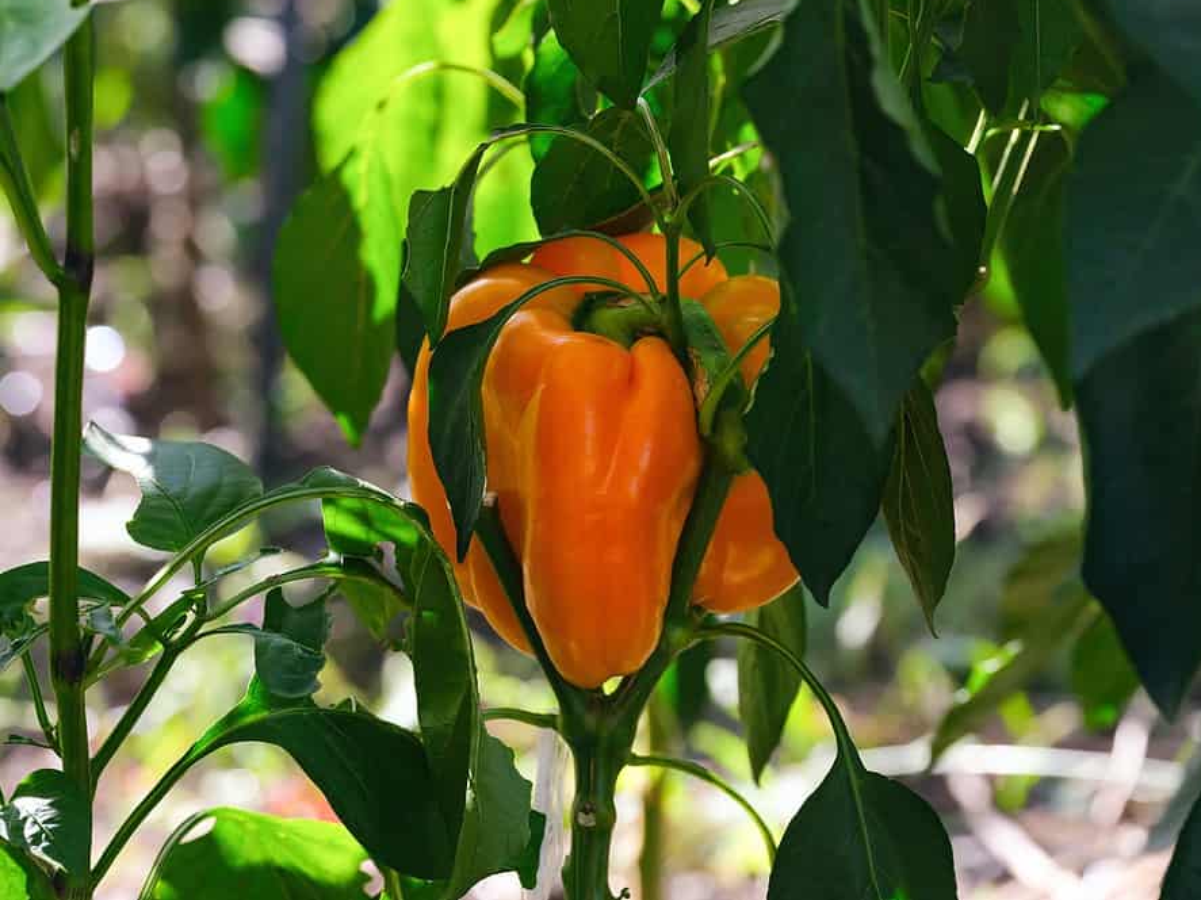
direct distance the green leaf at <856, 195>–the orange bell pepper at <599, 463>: 0.161 m
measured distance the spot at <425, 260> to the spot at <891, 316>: 0.165 m
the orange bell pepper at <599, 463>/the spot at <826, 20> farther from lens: The orange bell pepper at <599, 463>
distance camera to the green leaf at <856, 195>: 0.493 m
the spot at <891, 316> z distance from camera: 0.488 m
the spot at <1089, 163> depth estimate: 0.469 m
